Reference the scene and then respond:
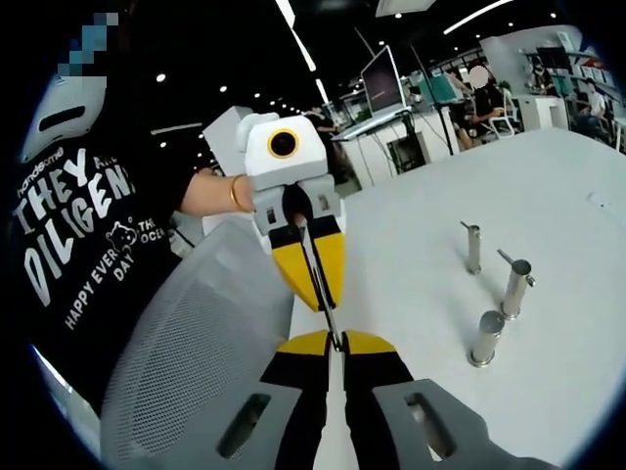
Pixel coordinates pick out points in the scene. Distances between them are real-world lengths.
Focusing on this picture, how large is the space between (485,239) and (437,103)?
174.2 centimetres

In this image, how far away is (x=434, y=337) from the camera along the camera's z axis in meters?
0.173

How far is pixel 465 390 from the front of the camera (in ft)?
0.364

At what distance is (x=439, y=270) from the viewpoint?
239mm

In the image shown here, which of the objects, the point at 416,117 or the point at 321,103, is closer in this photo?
the point at 416,117

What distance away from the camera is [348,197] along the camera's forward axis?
59.7cm

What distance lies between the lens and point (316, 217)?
0.530 ft

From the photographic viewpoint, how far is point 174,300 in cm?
20.3

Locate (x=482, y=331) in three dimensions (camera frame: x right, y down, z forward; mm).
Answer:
(108, 64, 102)

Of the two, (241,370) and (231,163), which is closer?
(241,370)

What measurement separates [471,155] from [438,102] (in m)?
1.342

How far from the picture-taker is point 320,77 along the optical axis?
152.31 inches

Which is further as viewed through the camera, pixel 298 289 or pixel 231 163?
pixel 231 163

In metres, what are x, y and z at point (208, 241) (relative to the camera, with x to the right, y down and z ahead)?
(-0.195, 0.004, 0.308)

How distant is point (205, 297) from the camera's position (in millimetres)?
245

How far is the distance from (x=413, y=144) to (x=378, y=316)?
32.85 inches

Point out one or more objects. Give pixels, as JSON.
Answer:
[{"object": "thin cotter pin", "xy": [333, 327]}]

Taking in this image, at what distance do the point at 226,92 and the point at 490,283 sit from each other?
190.60 inches
